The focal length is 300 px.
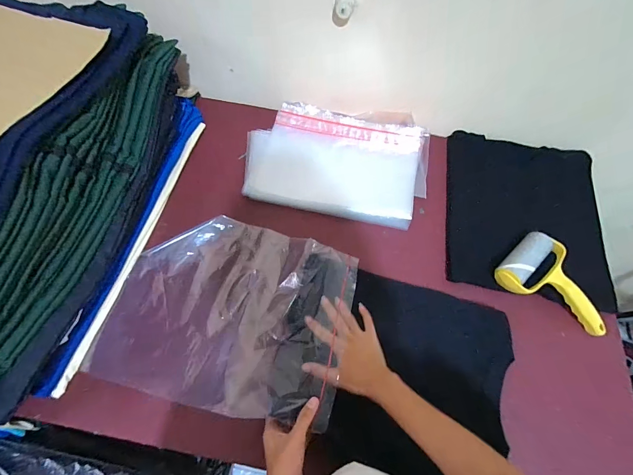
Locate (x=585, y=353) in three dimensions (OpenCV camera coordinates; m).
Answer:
(0.435, 0.188, 0.488)

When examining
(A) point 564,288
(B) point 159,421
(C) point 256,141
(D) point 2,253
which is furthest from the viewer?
(C) point 256,141

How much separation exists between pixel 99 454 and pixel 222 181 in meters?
0.479

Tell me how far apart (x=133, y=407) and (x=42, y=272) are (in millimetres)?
221

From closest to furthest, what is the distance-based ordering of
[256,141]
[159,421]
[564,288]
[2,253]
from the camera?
1. [2,253]
2. [159,421]
3. [564,288]
4. [256,141]

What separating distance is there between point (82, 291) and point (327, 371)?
1.126 ft

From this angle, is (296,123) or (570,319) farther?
(296,123)

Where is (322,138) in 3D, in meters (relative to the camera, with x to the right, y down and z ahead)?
(0.012, -0.204, 0.624)

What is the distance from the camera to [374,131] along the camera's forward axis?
2.043 feet

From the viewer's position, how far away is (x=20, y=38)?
0.528 meters

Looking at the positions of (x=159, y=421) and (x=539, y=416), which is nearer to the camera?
(x=159, y=421)

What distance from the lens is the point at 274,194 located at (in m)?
0.575

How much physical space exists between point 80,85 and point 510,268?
659mm

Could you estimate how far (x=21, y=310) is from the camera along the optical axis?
34.0 cm

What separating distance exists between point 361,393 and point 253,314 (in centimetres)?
19.4

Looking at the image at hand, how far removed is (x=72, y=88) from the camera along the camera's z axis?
36.9 cm

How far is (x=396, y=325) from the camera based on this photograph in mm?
488

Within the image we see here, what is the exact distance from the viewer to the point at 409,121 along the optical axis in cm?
64.2

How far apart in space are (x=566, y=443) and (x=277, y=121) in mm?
757

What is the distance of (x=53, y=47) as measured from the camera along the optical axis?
0.573 meters

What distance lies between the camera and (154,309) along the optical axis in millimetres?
491

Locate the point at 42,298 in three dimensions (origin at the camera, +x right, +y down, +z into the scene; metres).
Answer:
(-0.325, 0.073, 0.359)

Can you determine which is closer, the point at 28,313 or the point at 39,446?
the point at 28,313
